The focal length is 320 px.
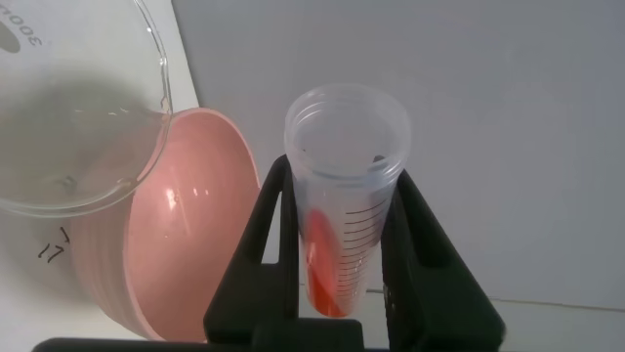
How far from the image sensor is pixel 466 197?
30.1cm

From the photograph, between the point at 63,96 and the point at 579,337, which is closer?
the point at 63,96

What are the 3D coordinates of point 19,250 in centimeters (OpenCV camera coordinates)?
(-15.6, 3.8, 16.8)

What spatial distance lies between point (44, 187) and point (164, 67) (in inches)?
5.51

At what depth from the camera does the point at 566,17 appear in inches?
8.75

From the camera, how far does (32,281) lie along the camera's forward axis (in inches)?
6.84

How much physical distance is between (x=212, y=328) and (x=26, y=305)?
0.574 feet

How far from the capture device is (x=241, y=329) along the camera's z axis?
0.07 m

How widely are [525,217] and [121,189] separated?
0.33 meters

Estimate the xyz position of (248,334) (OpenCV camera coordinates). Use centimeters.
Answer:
(-1.3, 3.2, 6.5)

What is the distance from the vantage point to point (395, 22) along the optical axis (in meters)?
0.25

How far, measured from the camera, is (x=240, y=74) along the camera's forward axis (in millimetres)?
293

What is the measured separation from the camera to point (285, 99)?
0.29 m

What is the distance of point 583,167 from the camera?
0.27 m

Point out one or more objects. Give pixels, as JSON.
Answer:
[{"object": "tube", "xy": [344, 211]}]

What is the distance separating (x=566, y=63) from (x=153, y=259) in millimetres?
335

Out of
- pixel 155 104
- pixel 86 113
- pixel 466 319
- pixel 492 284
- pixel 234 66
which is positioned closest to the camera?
pixel 466 319

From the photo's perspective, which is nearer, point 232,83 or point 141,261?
point 141,261
